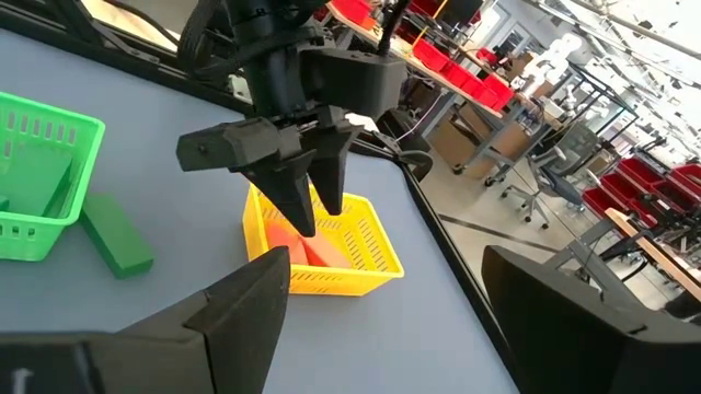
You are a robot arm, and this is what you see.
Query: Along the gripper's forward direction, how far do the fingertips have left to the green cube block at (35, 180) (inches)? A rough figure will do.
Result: 6
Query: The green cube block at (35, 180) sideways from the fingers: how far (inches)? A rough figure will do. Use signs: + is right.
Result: -9
